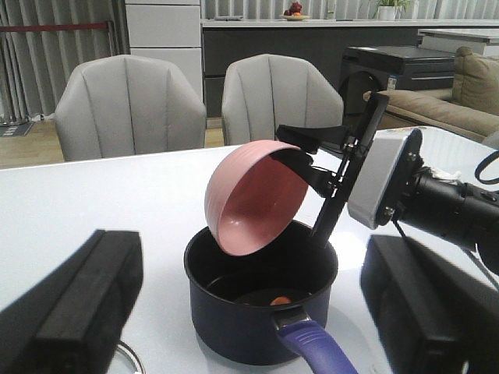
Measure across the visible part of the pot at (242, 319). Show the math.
Physical size ≈ 14.4 cm
Opposite edges: (191, 307), (328, 296)
Size in pixels = √((328 - 191)² + (307 - 296)²) = 137 px
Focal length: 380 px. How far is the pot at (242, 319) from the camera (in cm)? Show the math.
Distance from the camera = focal length × physical size / size in pixels = 380 × 14.4 / 137 = 39.9 cm
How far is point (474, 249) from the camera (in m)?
0.34
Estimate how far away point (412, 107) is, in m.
1.72
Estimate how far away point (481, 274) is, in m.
0.54
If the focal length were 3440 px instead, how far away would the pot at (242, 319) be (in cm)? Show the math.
Distance from the camera = focal length × physical size / size in pixels = 3440 × 14.4 / 137 = 361.6 cm
